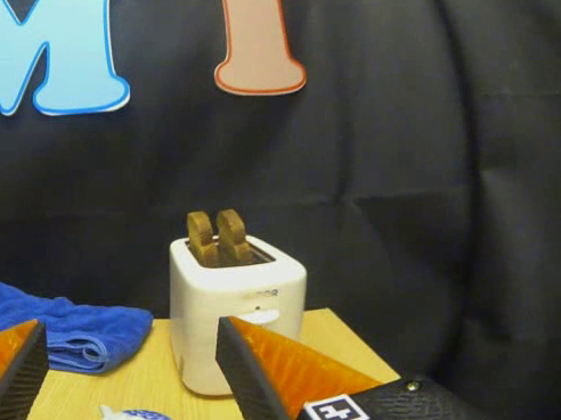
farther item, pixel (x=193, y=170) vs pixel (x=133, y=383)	pixel (x=193, y=170)
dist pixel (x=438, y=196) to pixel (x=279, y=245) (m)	0.276
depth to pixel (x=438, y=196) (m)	0.555
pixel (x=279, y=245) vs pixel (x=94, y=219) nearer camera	pixel (x=94, y=219)
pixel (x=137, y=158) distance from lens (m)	0.490
